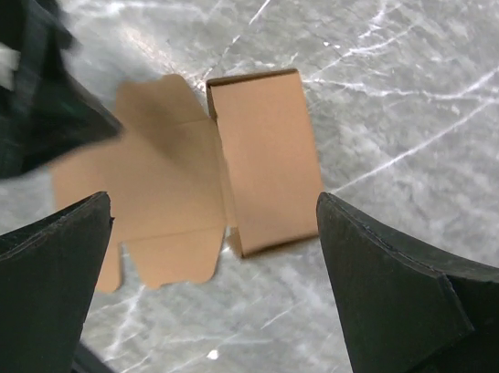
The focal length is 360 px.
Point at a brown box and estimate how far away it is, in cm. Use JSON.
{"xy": [186, 174], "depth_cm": 33.5}
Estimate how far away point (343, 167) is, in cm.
32.8
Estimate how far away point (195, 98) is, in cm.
33.9
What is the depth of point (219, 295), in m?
0.328
